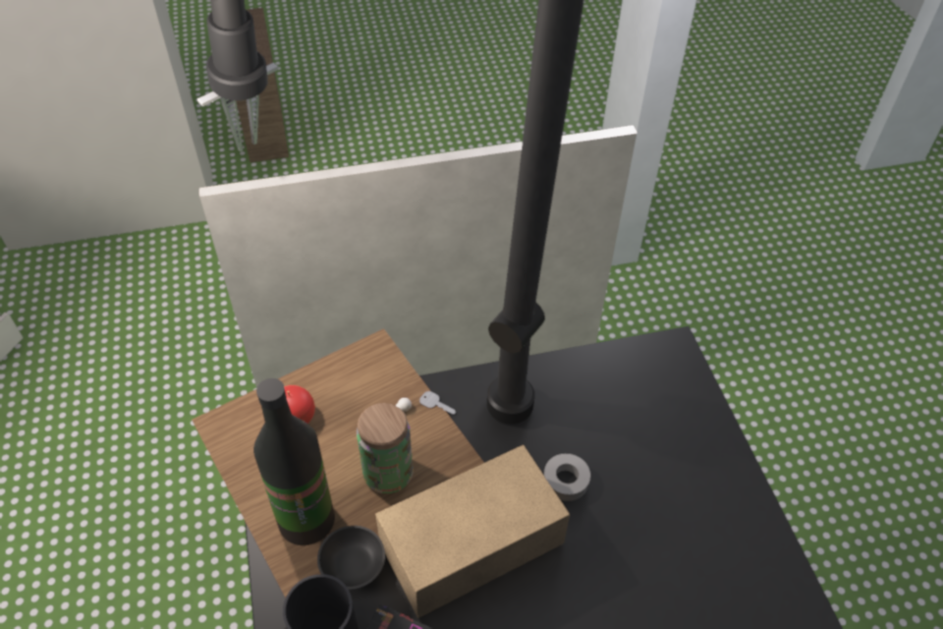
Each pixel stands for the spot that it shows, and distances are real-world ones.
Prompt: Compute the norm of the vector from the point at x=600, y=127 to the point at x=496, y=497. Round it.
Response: Around 208 cm, point to point.

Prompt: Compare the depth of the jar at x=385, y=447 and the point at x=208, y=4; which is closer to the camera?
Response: I'd say the jar at x=385, y=447.

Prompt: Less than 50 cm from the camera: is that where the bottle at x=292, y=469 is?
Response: no

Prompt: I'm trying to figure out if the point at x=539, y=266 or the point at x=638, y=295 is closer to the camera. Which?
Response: The point at x=539, y=266 is closer to the camera.

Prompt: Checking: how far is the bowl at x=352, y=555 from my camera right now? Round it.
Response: Its depth is about 115 cm.

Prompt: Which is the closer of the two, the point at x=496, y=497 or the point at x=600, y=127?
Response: The point at x=496, y=497 sits closer.

